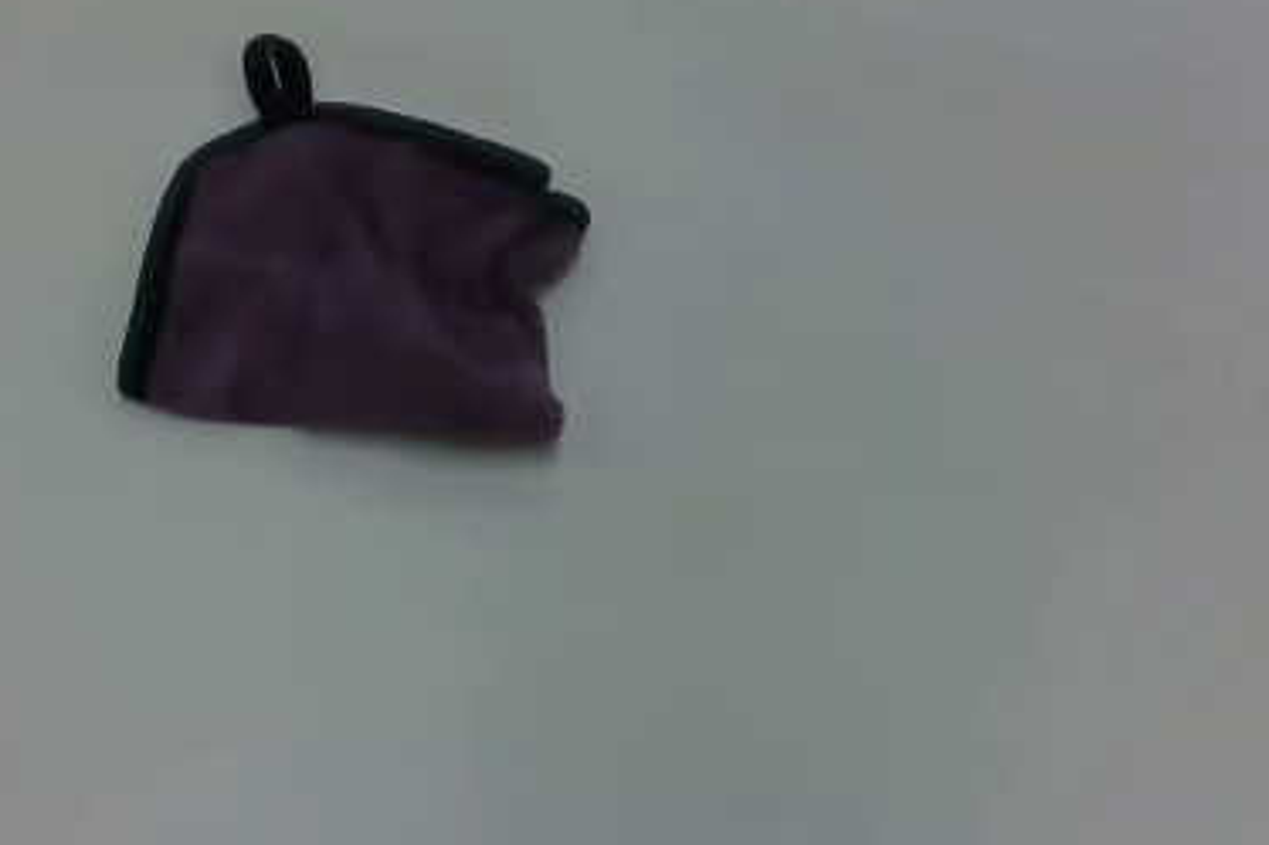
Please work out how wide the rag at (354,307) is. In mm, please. 118 millimetres.
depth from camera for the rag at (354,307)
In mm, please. 568 millimetres.
